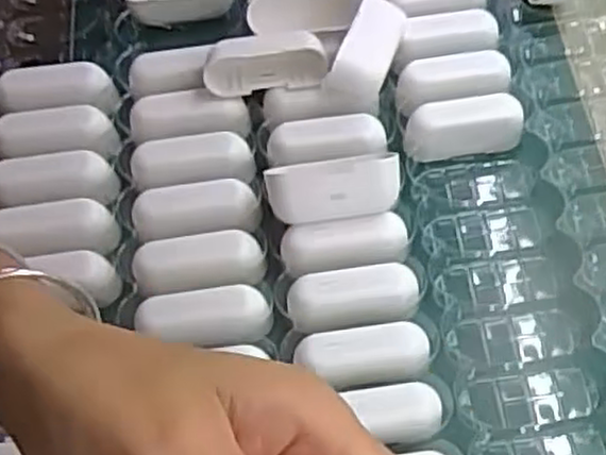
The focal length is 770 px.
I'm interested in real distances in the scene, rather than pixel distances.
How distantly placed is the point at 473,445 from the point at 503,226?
0.12 metres

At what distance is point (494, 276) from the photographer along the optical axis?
1.272 feet

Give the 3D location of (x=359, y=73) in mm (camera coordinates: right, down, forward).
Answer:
(32, -82, 421)

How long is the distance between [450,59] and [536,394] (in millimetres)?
192

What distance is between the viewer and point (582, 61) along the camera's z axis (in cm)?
45.3

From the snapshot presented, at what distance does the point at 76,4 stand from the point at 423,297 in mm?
300

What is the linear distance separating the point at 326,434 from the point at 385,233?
0.641 ft

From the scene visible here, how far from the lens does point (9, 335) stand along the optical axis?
0.22 m

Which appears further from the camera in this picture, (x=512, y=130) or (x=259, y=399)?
(x=512, y=130)

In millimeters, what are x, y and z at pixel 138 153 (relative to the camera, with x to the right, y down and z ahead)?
(-87, -38, 420)

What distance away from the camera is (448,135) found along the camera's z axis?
41.3 centimetres

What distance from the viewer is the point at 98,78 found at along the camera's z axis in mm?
449

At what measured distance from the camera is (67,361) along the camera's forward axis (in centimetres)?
20.4

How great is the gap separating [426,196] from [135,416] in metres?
0.25

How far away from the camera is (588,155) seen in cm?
41.8

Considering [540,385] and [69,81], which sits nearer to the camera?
[540,385]

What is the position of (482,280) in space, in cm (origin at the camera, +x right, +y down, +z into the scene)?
(9.2, 2.8, 38.6)

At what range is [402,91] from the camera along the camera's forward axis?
428mm

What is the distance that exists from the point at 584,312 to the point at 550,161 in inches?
3.52

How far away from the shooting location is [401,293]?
0.36 metres

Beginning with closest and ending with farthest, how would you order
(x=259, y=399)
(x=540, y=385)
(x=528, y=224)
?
1. (x=259, y=399)
2. (x=540, y=385)
3. (x=528, y=224)

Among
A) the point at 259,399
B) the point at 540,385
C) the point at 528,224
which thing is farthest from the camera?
the point at 528,224

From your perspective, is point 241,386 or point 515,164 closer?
point 241,386
